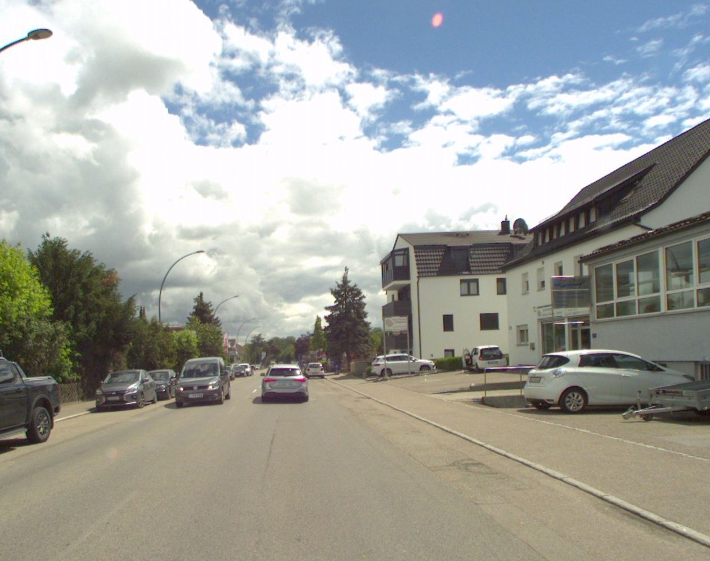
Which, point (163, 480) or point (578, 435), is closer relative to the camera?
point (163, 480)

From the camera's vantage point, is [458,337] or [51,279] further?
[458,337]

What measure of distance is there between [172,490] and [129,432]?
6.66 meters

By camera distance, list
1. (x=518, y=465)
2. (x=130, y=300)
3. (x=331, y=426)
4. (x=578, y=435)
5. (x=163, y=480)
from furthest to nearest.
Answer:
(x=130, y=300) > (x=331, y=426) > (x=578, y=435) > (x=518, y=465) > (x=163, y=480)

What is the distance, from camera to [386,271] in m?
51.2

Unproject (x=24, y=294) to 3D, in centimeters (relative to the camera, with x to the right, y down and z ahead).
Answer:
(-1226, 43, 1883)

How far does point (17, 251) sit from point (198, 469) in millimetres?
16843

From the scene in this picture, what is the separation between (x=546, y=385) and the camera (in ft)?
46.1

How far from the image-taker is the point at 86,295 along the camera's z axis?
23154mm

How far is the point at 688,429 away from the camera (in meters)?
10.4

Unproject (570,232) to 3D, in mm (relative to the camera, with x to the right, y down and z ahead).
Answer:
(12153, -2498, 34444)

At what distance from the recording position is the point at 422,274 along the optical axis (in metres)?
45.8

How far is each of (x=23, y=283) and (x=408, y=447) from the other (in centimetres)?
1532

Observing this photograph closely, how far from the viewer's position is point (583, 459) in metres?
7.88

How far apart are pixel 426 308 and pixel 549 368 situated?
31.3 m

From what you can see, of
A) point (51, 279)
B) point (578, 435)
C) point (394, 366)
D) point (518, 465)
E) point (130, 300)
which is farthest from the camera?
point (394, 366)

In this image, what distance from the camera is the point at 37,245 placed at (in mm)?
25095

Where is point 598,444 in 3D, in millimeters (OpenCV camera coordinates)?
(3744, 2576, 8878)

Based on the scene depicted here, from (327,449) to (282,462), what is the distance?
4.78ft

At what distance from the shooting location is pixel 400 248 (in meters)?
48.7

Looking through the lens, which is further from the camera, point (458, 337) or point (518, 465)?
point (458, 337)

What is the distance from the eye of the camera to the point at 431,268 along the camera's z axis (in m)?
46.1

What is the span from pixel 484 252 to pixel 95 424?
3834 cm
